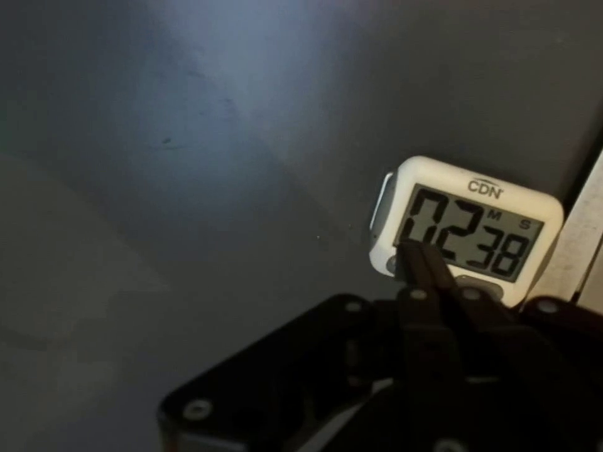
How do the point at (212, 286) and the point at (583, 245) compare, which is closer to the camera?
Answer:
The point at (583, 245)
Find the CDN timer and give the pixel.
Answer:
(485, 216)
Is the camera more than 0.1 m away from the point at (21, 88)?
Answer:
Yes
